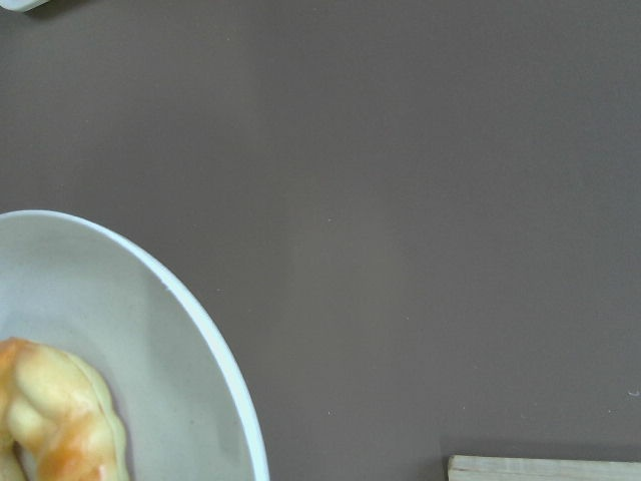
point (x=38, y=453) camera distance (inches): 7
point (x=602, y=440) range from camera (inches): 11
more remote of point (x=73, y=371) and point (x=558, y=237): point (x=558, y=237)
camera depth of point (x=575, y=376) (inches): 11
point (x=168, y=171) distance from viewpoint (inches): 14
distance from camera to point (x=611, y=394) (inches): 11
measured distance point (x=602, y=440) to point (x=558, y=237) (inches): 5
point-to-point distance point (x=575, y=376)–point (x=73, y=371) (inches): 11
